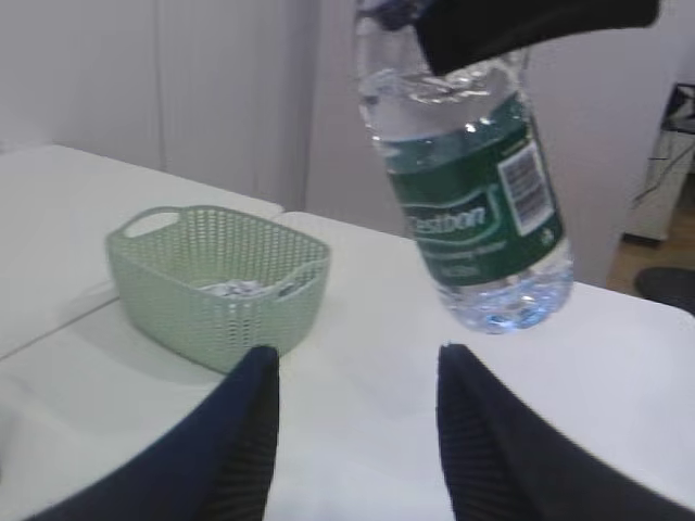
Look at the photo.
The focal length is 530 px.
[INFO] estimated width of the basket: 0.21 m
